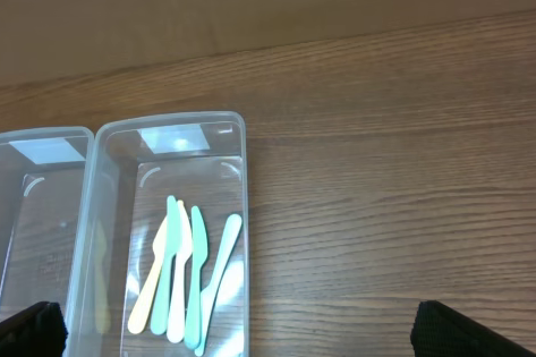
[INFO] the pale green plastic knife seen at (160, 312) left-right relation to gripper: Left
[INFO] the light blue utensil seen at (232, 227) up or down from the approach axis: Down
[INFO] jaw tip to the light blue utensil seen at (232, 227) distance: 38 cm
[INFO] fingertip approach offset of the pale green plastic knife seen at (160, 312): 27 cm
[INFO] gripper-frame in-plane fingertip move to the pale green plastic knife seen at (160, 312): 9 cm to the left and 26 cm down
